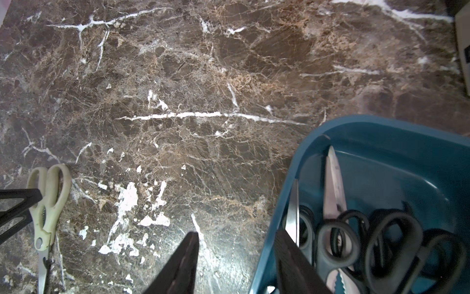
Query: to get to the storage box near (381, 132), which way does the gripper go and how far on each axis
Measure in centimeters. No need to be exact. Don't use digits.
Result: Right by eleven centimetres; up by four centimetres; forward by six centimetres
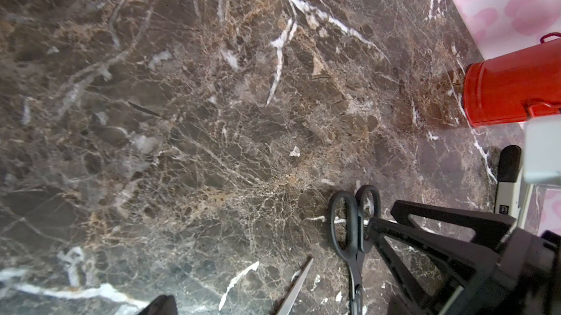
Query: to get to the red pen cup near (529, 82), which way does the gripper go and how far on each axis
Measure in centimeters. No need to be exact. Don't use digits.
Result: Right by thirty centimetres; up by six centimetres; forward by twenty-four centimetres
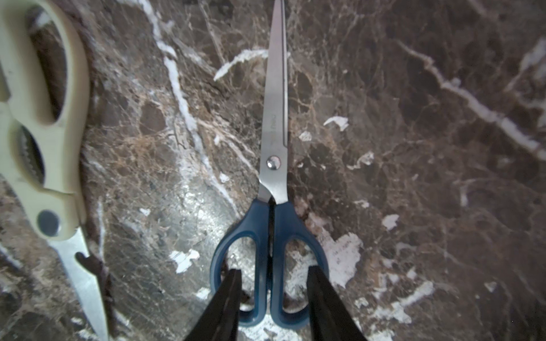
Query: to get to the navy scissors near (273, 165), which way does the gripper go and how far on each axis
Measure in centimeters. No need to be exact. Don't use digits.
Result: Left by zero centimetres; up by four centimetres; forward by four centimetres
